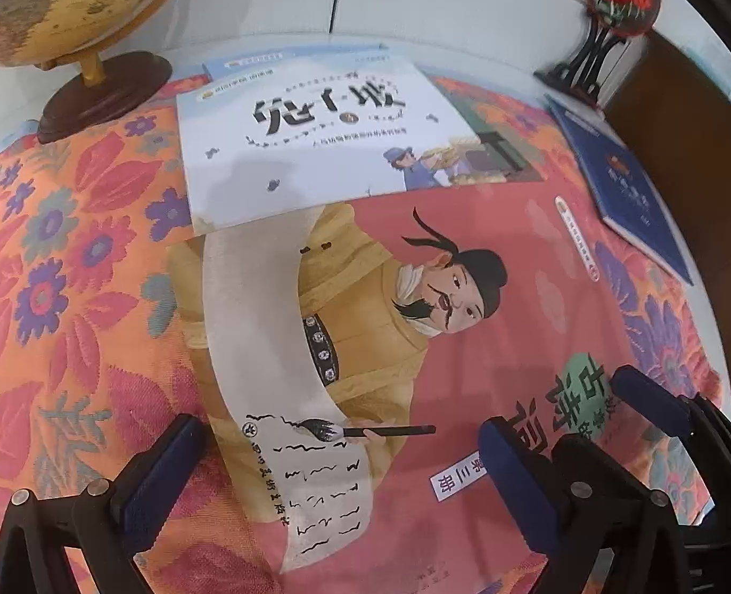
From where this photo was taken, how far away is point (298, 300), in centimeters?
about 11.0 centimeters
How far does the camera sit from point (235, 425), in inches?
about 3.6 inches
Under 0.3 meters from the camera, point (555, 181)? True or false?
true
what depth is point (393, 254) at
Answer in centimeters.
about 12.6 centimeters
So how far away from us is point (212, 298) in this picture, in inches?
about 4.0 inches
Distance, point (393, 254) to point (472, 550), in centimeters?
about 12.2 centimeters
